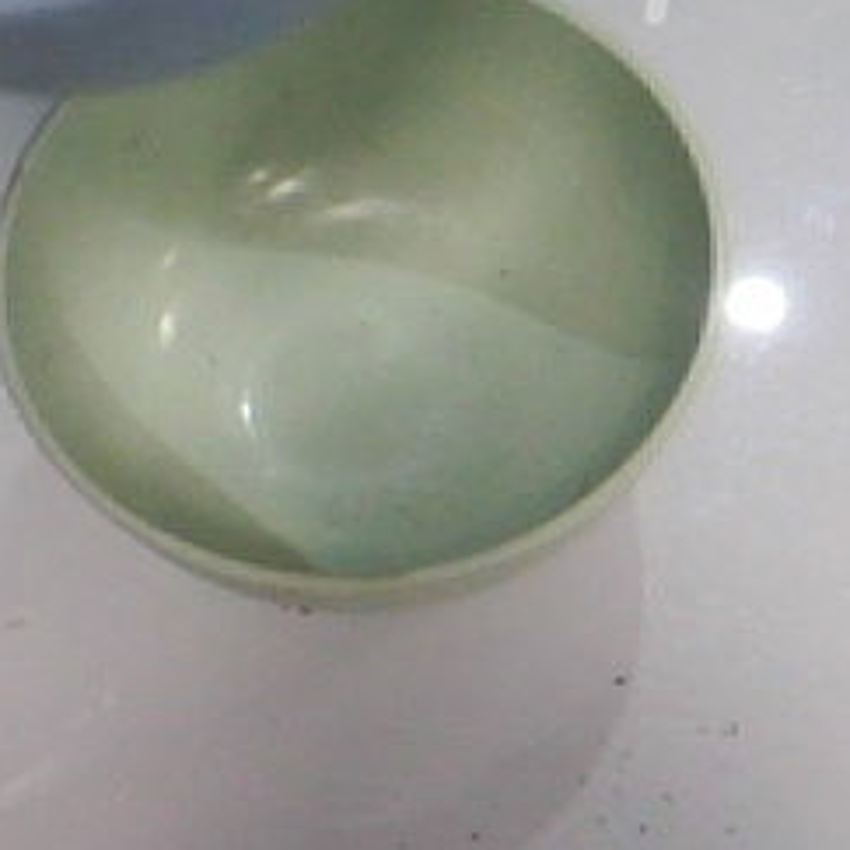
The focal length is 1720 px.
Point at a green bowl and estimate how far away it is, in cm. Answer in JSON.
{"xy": [351, 299], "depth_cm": 35.9}
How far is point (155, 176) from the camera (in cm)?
33.6
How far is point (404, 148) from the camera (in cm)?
35.5
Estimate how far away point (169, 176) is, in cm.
33.9
